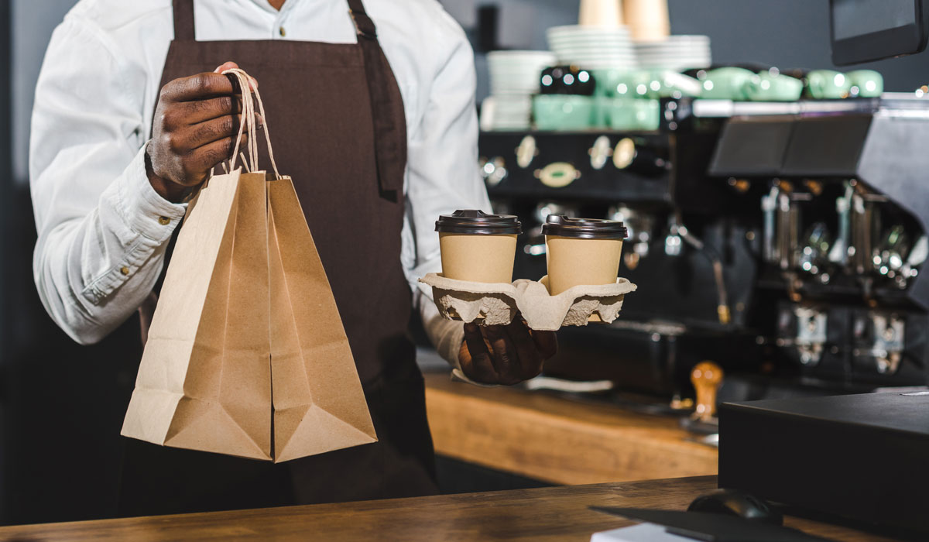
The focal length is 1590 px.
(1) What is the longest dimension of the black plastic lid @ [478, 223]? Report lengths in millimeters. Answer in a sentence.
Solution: The object referred to as the black plastic lid @ [478, 223] is roughly 90 millimeters long.
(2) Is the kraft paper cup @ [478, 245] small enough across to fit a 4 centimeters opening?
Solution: No
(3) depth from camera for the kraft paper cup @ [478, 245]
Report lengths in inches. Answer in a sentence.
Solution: The camera is separated from the kraft paper cup @ [478, 245] by 65.6 inches.
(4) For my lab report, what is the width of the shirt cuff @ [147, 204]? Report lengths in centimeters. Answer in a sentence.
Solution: The shirt cuff @ [147, 204] is approximately 9.5 centimeters in width.
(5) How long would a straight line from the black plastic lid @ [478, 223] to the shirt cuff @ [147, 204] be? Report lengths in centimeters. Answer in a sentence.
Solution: Going straight from the black plastic lid @ [478, 223] to the shirt cuff @ [147, 204] covers 38.8 centimeters.
